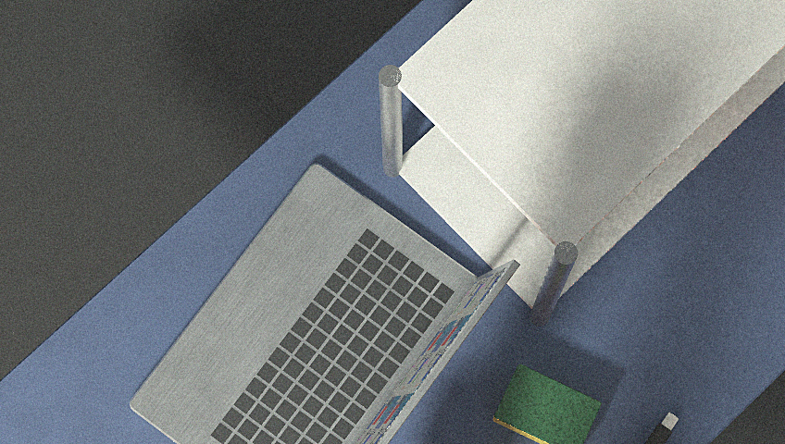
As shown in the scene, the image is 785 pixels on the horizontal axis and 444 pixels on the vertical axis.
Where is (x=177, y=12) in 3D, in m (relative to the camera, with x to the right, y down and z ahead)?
(-0.303, -0.295, 2.685)

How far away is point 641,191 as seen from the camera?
1961mm

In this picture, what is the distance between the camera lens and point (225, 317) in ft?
6.36

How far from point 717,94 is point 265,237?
1.728 ft

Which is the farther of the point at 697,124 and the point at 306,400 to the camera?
the point at 306,400

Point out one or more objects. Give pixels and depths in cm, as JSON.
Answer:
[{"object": "plug", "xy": [663, 430], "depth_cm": 190.8}]

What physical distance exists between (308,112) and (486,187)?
20.3 cm

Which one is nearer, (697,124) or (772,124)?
(697,124)

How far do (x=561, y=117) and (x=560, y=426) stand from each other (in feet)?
1.24

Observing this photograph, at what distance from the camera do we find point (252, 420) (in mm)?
1915

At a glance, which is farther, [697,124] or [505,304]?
[505,304]

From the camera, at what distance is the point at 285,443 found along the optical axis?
1.91 metres

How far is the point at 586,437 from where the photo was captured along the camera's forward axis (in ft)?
6.17

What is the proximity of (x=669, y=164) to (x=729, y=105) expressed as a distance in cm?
8.9

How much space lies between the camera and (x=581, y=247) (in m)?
1.95

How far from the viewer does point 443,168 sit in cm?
196.8

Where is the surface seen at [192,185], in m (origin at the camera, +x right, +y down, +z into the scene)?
(-0.276, -0.050, 2.632)

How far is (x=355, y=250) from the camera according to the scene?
1.95 meters
